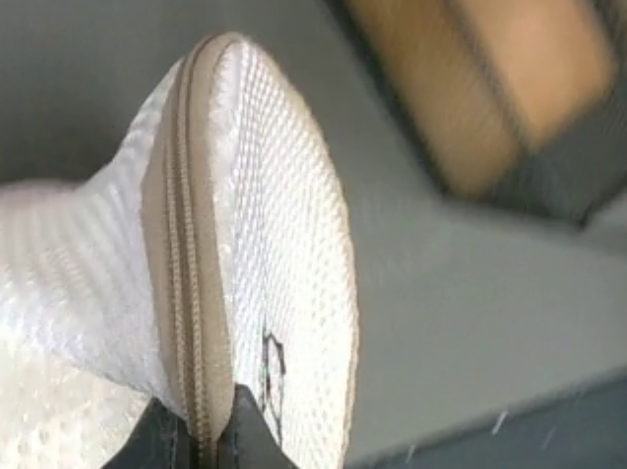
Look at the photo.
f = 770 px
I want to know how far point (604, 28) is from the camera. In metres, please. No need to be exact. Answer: 0.23 metres
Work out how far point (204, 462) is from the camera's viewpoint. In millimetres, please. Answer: 102 millimetres
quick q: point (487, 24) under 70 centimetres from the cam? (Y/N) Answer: Y
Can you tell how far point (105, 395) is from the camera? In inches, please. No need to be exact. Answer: 6 inches
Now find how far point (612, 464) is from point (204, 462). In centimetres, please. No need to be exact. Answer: 41 centimetres
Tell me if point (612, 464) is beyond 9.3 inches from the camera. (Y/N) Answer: Y
